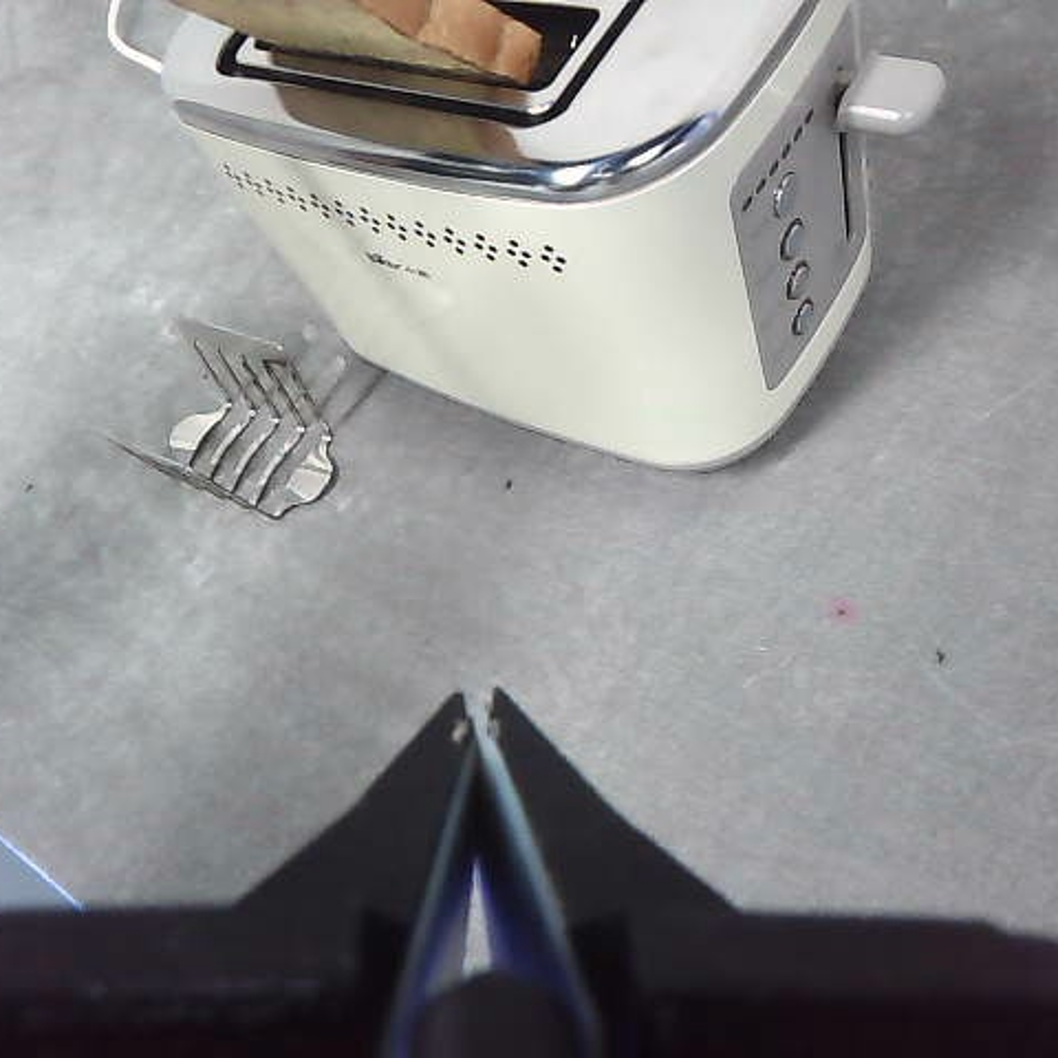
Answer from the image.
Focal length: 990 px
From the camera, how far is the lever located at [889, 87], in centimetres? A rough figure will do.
32 cm

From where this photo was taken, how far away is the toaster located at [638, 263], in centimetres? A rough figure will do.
31 cm

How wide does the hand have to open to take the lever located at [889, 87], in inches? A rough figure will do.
1 in

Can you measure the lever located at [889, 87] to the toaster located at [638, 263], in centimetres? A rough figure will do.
10 cm

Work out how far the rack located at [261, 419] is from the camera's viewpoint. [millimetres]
541 mm

